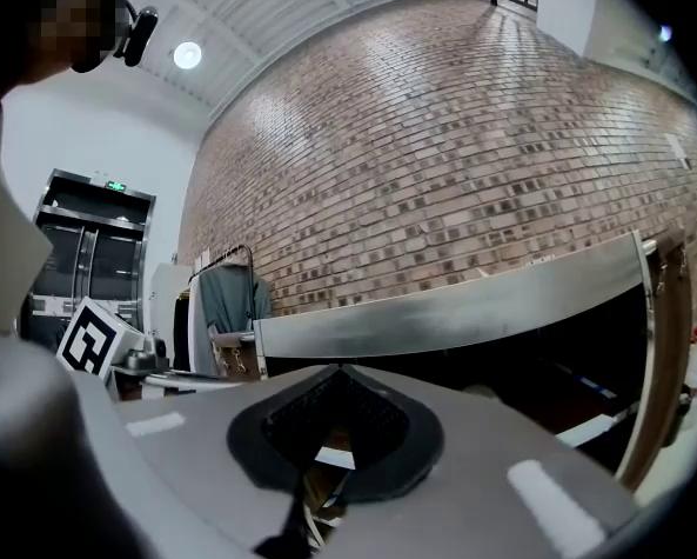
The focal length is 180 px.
> checking depth order, the spot at pixel (x=213, y=203) or the spot at pixel (x=352, y=331) nearer the camera? Answer in a sentence.
Of the spot at pixel (x=213, y=203) and the spot at pixel (x=352, y=331), the one in front from the camera's view is the spot at pixel (x=352, y=331).
> checking depth order, the spot at pixel (x=235, y=145) or the spot at pixel (x=267, y=159) nearer the camera? Answer in a sentence.
Of the spot at pixel (x=235, y=145) and the spot at pixel (x=267, y=159), the one in front from the camera's view is the spot at pixel (x=267, y=159).
> checking depth order, the spot at pixel (x=199, y=239) or the spot at pixel (x=245, y=318) nearer the camera? Answer in a sentence.
Of the spot at pixel (x=199, y=239) and the spot at pixel (x=245, y=318), the one in front from the camera's view is the spot at pixel (x=245, y=318).
> If I'm looking through this camera, how far away is the spot at pixel (x=279, y=125)? A rough figure will do. Answer in a sentence.
From where the picture was taken, the spot at pixel (x=279, y=125) is about 1.3 meters away.
> What distance is there between the spot at pixel (x=279, y=125) and the spot at pixel (x=213, y=203)? A rough figure will do. Answer in a sentence.
The straight-line distance between the spot at pixel (x=279, y=125) and the spot at pixel (x=213, y=203) is 1.2 meters.
